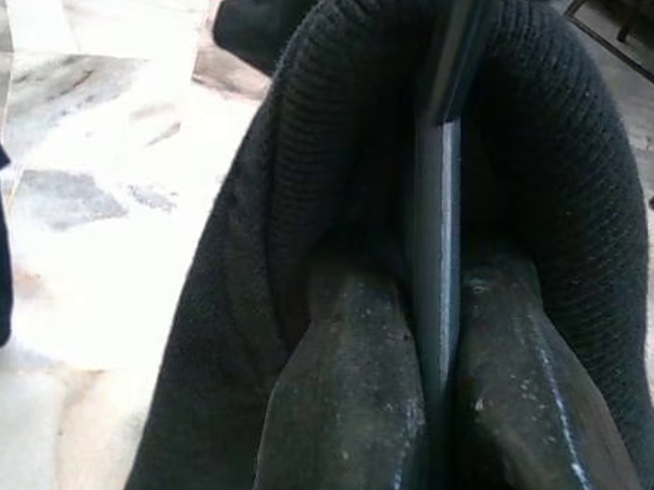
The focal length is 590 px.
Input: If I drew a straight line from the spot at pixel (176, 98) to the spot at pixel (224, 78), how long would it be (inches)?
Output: I'd say 4.4 inches.
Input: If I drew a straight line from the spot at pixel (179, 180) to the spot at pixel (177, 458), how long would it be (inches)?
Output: I'd say 37.7 inches.
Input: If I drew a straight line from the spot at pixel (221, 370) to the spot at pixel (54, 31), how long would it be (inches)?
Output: I'd say 52.3 inches.
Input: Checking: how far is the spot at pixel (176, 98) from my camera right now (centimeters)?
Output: Roughly 115.7 centimeters from the viewpoint.
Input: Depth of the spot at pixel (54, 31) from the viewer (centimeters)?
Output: 123.0 centimeters or so.
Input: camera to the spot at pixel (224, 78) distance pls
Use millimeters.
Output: Maybe 1204 millimeters.
